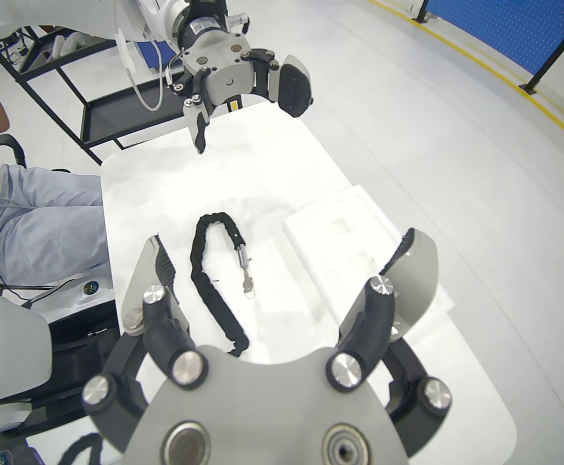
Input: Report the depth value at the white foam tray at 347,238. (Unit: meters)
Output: 0.442 m.
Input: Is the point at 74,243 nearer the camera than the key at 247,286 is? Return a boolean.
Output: False
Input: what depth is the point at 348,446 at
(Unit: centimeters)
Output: 4.4 cm.
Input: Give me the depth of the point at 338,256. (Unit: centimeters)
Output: 42.3 cm.
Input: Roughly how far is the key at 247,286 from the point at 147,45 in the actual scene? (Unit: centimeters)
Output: 220.5 cm.
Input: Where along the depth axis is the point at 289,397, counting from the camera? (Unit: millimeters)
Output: 52 mm.
